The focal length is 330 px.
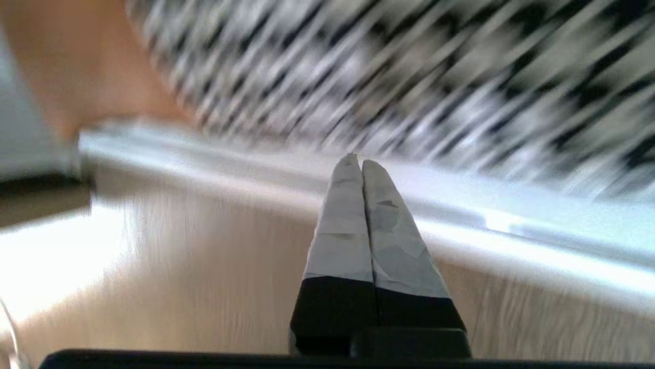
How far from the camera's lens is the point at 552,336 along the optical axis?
0.287 meters

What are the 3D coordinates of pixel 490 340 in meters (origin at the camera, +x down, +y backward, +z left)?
(0.150, -0.315, -0.155)

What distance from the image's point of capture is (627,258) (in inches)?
7.56

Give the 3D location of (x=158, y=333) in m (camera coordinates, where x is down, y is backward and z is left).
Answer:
(0.282, -0.617, 0.326)

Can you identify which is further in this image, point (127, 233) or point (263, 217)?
point (127, 233)

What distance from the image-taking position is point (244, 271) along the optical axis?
461mm

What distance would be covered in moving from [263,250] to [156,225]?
225 mm

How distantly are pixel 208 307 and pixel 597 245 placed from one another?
507 mm

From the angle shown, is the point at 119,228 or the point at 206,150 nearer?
the point at 206,150

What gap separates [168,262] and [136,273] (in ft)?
0.369

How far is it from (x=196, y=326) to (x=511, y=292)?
1.594ft

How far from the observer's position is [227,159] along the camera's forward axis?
1.077 ft

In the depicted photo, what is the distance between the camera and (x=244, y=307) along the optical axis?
18.85 inches

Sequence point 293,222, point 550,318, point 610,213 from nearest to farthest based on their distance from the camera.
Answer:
1. point 610,213
2. point 550,318
3. point 293,222

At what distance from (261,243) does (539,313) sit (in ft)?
1.028

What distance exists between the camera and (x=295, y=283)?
0.419 meters

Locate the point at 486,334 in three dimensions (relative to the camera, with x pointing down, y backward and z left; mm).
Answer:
(145, -316, -152)

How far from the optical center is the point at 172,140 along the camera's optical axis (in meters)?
0.365

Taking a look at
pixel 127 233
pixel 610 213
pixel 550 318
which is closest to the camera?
pixel 610 213

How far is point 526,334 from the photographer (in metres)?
0.298

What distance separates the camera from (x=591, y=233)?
0.201 meters

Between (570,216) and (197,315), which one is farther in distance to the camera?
(197,315)

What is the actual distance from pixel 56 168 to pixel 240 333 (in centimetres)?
43.3
